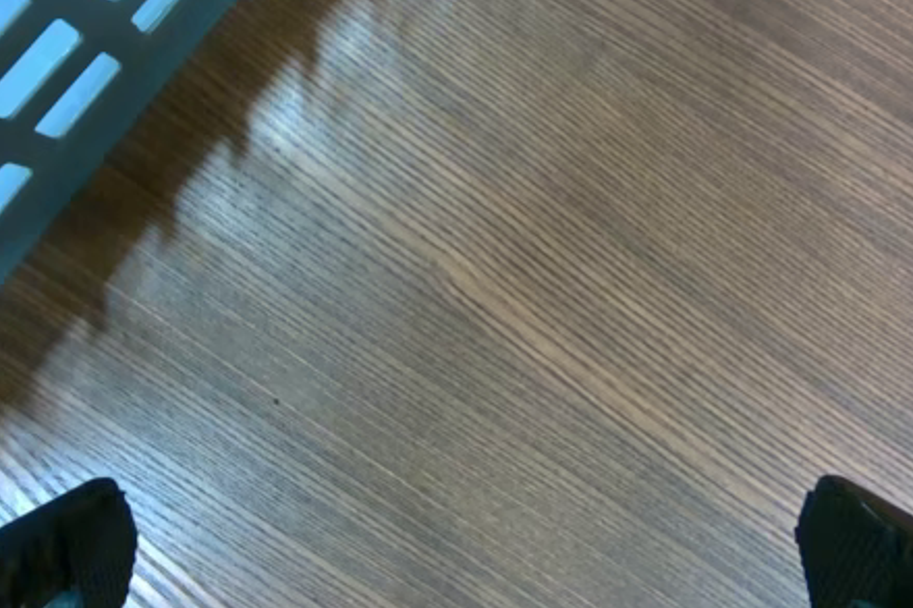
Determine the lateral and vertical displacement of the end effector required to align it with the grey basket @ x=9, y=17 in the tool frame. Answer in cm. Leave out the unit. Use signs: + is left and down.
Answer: [9.5, -6.0]
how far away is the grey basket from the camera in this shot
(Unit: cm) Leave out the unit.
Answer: 13.8
